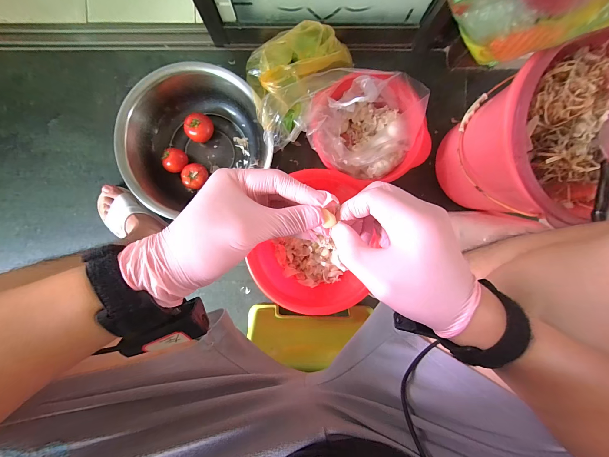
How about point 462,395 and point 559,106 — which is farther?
point 559,106

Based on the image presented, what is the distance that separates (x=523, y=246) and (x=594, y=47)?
0.40 metres

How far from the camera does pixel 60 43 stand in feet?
2.41

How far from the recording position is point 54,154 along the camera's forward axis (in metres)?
0.73

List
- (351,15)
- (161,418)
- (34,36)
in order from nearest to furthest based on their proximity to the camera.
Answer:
(161,418), (351,15), (34,36)

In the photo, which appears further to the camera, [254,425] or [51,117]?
[51,117]

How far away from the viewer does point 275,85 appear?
1.827ft

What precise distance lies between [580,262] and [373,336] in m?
0.26

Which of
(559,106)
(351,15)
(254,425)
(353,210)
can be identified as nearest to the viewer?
(353,210)

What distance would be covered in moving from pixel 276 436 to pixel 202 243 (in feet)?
0.83

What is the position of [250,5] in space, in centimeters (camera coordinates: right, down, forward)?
(-13.1, -54.3, 63.5)

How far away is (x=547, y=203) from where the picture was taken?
420mm

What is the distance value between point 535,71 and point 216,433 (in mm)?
656

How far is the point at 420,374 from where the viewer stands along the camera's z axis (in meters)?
0.34

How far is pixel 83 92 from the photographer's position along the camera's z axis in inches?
28.92

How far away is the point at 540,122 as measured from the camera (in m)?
0.43

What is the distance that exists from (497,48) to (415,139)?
319 millimetres

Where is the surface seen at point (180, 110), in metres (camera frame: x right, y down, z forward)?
(-0.338, -0.322, 0.711)

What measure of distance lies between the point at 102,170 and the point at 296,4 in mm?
674

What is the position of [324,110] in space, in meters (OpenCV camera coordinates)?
(0.045, -0.268, 0.590)

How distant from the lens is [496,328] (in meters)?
0.19

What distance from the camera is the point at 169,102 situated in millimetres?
683

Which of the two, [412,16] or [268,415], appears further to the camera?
[412,16]
